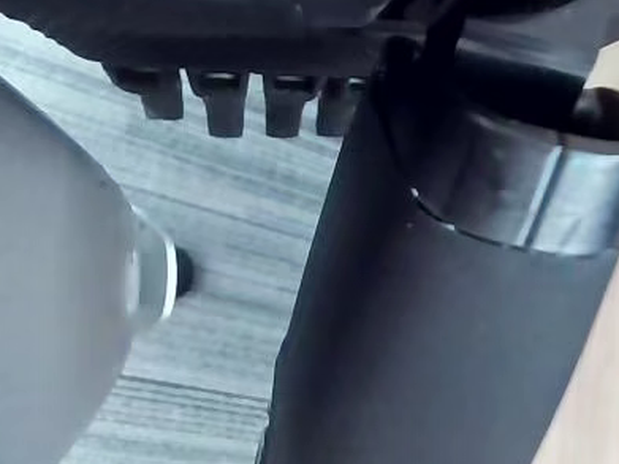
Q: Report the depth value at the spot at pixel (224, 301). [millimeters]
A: About 504 millimeters.
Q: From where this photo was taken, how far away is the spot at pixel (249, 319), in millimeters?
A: About 511 millimeters.
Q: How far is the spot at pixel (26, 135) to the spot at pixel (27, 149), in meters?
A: About 0.003 meters.
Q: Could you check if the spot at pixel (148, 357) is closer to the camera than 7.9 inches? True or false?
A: False.
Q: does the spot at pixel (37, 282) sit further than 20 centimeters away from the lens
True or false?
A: False.
